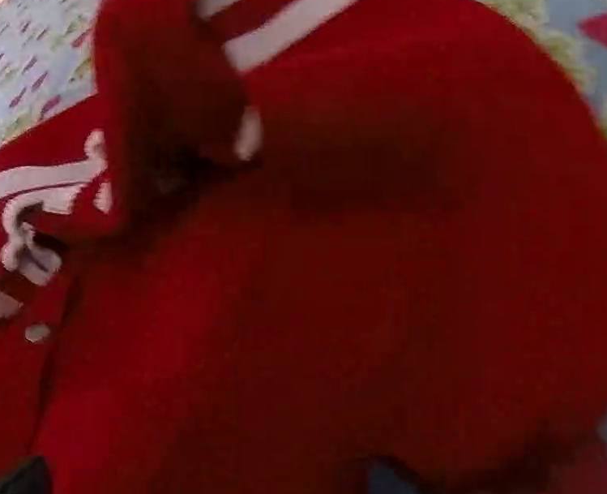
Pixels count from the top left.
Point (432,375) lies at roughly 5 in from the camera.
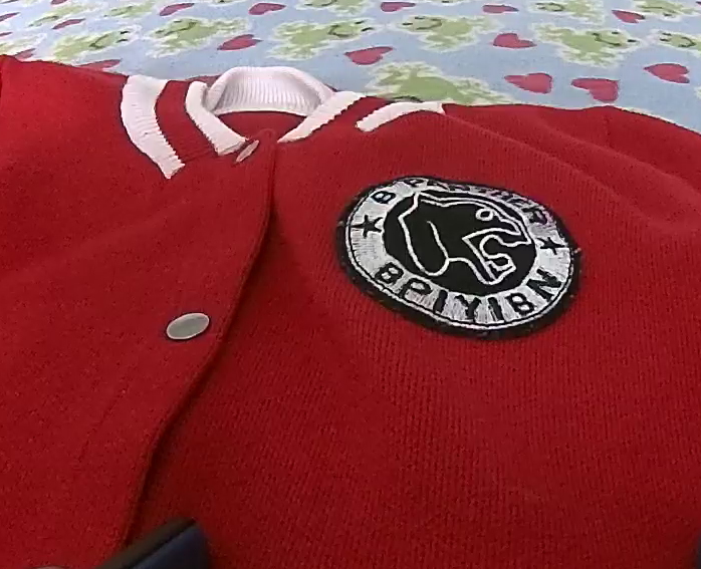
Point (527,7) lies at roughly 21 in from the camera.
